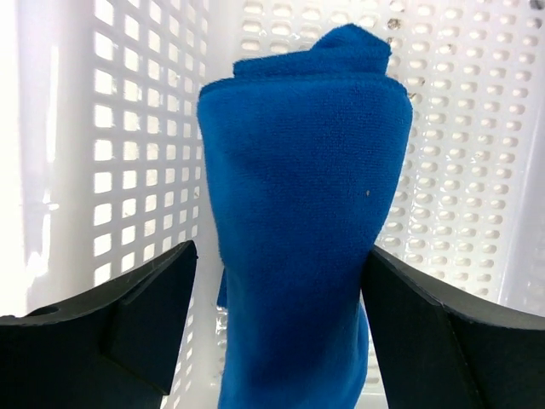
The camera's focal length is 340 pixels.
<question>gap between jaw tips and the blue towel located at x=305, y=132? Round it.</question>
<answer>approx. 6 centimeters</answer>
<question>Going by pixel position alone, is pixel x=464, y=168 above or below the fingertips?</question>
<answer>above</answer>
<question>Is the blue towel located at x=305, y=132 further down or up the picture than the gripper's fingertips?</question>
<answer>up</answer>
